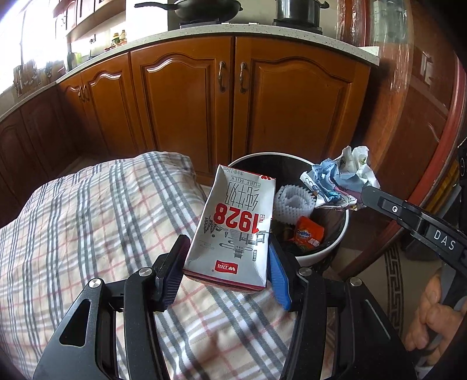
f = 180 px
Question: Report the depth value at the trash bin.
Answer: Roughly 32.0 centimetres from the viewpoint.

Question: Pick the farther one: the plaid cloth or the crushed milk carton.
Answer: Farther: the plaid cloth

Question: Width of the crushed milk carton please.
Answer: Roughly 4.4 centimetres.

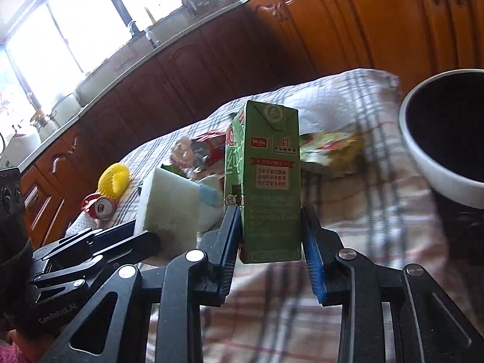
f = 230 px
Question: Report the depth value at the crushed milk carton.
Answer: Roughly 11.2 centimetres from the viewpoint.

